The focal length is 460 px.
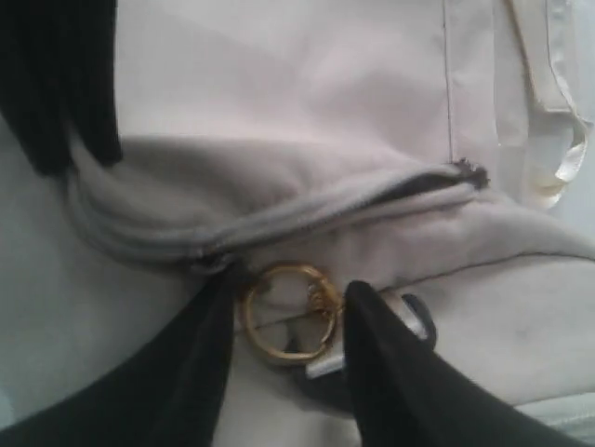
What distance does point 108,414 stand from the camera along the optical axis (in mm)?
63

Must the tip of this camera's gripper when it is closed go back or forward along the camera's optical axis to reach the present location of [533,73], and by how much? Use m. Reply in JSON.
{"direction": "forward", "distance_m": 0.245}

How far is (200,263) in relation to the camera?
0.12 metres

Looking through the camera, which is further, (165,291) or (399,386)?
(165,291)

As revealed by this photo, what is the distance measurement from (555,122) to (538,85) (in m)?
0.04

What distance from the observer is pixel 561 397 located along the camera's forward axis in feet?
0.44

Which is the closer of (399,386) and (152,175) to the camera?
(399,386)

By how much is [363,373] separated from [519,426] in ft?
0.14

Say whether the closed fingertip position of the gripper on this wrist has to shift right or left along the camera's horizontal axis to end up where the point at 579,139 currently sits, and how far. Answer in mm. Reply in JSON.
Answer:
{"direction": "right", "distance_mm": 239}

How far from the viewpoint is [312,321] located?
13.3cm

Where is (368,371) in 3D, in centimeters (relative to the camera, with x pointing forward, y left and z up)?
(10.0, -1.6, -3.6)

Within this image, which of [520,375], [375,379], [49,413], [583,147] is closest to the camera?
[49,413]

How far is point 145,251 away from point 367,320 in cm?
5.4

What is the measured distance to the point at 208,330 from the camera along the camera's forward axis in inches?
3.61

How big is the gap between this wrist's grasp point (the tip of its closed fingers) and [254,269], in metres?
0.02

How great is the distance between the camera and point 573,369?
5.43 inches

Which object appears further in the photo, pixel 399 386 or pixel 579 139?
pixel 579 139

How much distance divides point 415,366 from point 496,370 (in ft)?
0.23

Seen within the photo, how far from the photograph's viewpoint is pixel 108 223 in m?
0.11

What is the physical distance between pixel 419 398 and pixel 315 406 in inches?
2.54

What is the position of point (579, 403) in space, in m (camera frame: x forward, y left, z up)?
(0.133, -0.081, -0.058)

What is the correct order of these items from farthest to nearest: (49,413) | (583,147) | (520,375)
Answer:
(583,147) > (520,375) > (49,413)

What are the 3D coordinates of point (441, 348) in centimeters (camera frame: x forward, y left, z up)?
(14.1, -4.4, -4.4)

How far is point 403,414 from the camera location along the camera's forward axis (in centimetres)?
7.5

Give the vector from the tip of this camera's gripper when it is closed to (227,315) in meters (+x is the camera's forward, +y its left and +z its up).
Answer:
(-0.012, 0.016, 0.006)

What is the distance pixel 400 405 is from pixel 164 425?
0.127ft

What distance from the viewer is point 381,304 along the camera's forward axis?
0.11 m
